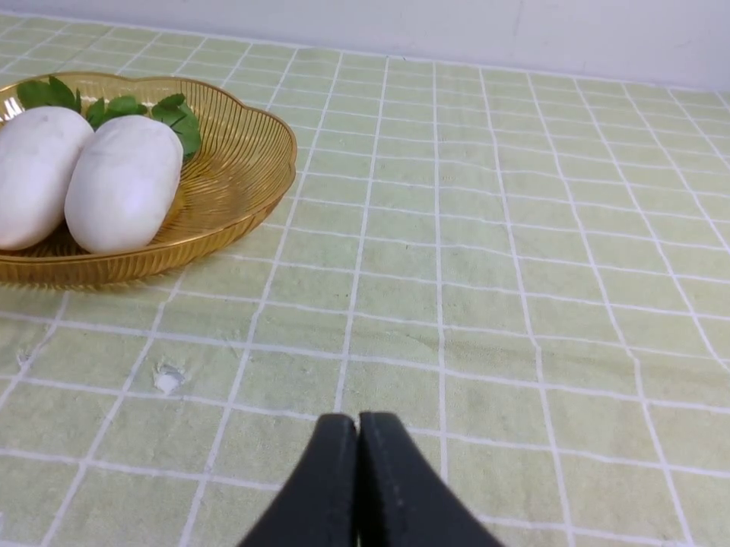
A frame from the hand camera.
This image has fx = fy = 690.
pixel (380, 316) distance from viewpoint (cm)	37
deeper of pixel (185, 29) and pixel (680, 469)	pixel (185, 29)
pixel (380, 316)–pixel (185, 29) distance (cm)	52
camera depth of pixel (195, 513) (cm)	26
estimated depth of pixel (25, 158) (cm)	38
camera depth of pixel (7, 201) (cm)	36
